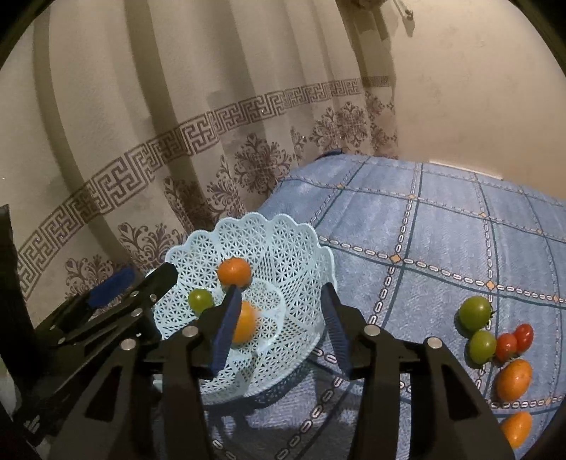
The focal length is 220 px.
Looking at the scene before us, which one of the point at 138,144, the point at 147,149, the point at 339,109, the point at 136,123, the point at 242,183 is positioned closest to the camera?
the point at 138,144

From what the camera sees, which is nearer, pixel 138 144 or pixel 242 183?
pixel 138 144

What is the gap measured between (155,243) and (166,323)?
102mm

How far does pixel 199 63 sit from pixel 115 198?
0.263 meters

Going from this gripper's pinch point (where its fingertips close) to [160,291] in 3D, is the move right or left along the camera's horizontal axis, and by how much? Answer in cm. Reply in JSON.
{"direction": "left", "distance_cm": 8.4}

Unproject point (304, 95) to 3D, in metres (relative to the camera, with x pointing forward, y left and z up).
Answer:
(0.465, -0.057, 0.349)

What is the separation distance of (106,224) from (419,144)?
1.158 m

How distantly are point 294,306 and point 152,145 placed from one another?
304mm

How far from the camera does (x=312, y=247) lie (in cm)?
21.3

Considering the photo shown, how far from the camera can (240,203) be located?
1.175 feet

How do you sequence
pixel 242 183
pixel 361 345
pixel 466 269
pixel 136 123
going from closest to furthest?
pixel 361 345, pixel 466 269, pixel 136 123, pixel 242 183

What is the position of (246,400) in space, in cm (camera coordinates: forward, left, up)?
(14.9, 3.0, -14.5)

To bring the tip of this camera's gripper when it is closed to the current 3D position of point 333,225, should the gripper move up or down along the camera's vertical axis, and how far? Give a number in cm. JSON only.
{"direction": "up", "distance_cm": 4.8}

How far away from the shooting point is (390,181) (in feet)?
1.114

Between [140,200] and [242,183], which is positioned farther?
[242,183]

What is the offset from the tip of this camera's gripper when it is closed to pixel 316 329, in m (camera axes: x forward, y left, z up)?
(0.019, -0.025, -0.034)

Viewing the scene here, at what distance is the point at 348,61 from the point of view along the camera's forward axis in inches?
18.19

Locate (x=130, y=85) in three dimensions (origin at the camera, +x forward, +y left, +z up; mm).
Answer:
(204, 220, 217)

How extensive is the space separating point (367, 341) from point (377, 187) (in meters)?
0.316

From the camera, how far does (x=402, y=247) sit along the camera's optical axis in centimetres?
23.1

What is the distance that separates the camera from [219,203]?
31.7 centimetres

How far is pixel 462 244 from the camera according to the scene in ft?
0.664

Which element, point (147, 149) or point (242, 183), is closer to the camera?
point (147, 149)

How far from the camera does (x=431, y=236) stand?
227mm

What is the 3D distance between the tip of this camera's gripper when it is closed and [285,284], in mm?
108

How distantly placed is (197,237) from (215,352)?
8.67 inches

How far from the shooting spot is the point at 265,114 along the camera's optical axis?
0.365m
